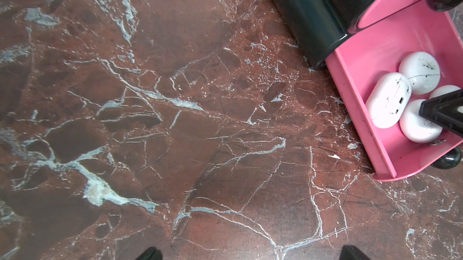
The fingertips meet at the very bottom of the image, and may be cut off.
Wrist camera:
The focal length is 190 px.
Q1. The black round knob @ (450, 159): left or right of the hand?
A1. right

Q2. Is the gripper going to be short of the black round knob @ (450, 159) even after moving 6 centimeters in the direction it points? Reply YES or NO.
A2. YES

